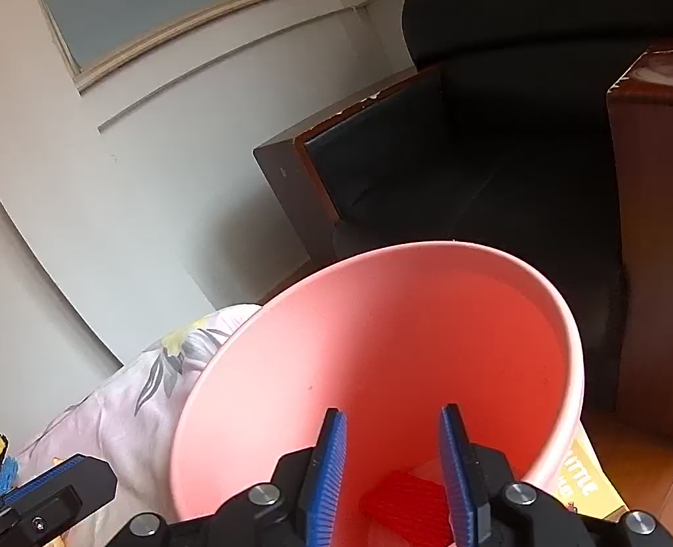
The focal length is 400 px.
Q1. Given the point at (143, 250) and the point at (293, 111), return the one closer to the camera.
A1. The point at (143, 250) is closer to the camera.

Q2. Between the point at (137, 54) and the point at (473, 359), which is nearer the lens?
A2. The point at (473, 359) is nearer.

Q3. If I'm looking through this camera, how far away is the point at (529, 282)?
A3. I'd say 18.9 centimetres.

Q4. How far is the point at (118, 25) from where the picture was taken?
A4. I'd estimate 86.6 centimetres.

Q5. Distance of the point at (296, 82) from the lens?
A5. It's about 124.0 centimetres away.

